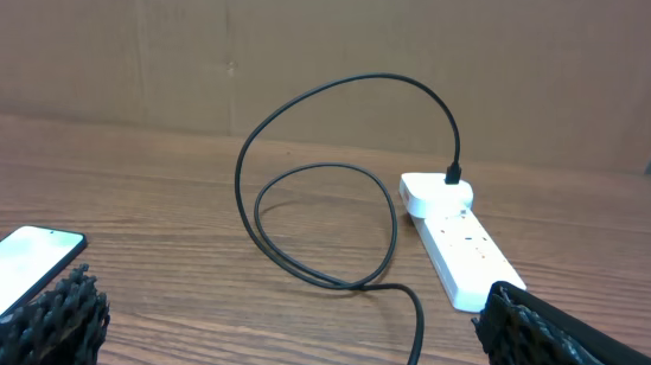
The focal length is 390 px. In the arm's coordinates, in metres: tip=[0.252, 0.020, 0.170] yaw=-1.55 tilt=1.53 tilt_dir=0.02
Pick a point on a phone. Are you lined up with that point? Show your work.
Phone: at (2, 279)
Going straight down, the gripper lands: below the picture
Error right in the picture: about -0.242 m
Error up in the picture: about 0.173 m
Picture right, in the arm's axes = (cos(yaw), sin(yaw)) = (cos(-1.55), sin(-1.55)) = (0.021, -1.000)
Picture up, in the arm's axes = (-sin(yaw), cos(yaw)) = (1.000, 0.021)
Move = error right * picture right + error up * picture up = -0.242 * (0.021, -1.000) + 0.173 * (1.000, 0.021) = (0.168, 0.246) m
Target = tip + move = (0.252, 0.020) + (0.168, 0.246) = (0.420, 0.266) m
Length of the move = sqrt(0.168^2 + 0.246^2) = 0.298 m
Lined up (within 0.02 m)? 0.298 >= 0.02, so no
